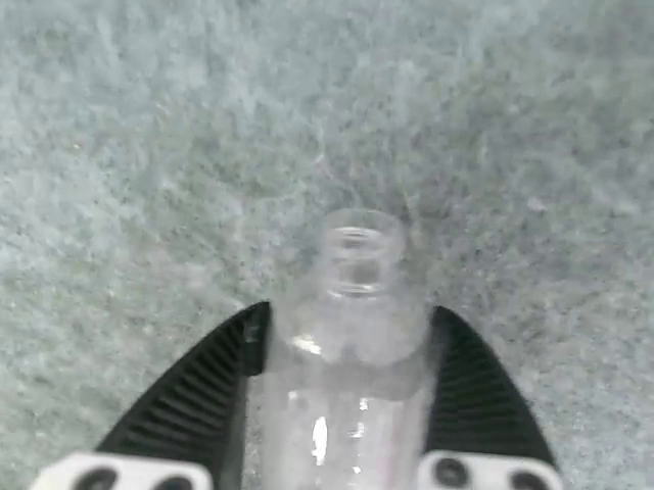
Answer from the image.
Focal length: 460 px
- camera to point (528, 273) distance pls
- Somewhere near 12.6 centimeters.
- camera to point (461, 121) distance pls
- Somewhere near 11.0 centimeters.
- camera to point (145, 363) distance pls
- Somewhere near 14.9 centimeters.
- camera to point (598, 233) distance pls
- Somewhere near 12.0 centimeters.
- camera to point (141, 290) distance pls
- Somewhere near 13.7 centimeters.
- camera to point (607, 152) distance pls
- Somewhere near 11.0 centimeters.
